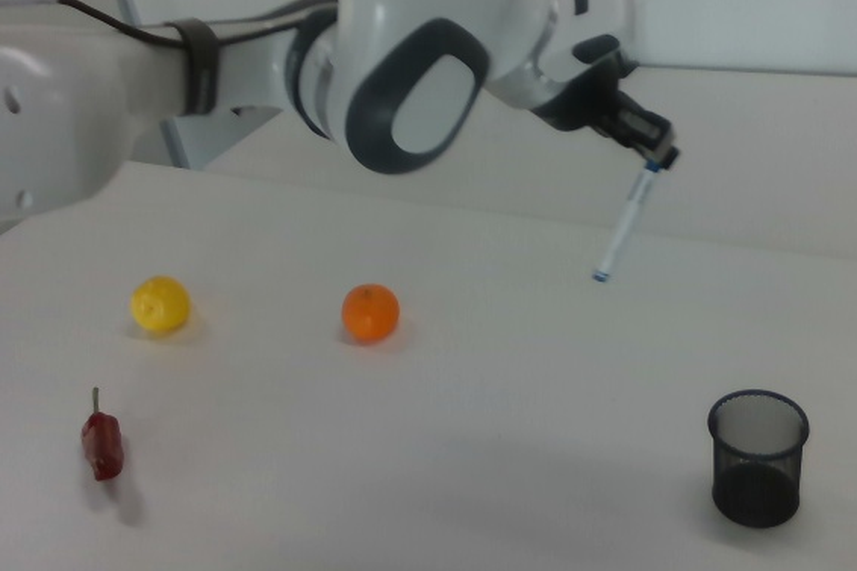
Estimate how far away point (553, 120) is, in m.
0.719
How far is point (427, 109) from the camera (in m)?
0.603
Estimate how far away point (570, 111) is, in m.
0.704
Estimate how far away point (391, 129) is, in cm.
59.8
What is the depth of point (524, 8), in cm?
63.0
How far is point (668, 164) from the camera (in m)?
0.808
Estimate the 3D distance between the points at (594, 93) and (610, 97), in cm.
1.9
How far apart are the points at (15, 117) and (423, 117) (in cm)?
24.1
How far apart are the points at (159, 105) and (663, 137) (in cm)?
37.9
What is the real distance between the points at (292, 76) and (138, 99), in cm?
12.2
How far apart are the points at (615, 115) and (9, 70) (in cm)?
42.8
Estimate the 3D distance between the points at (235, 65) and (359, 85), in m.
0.114
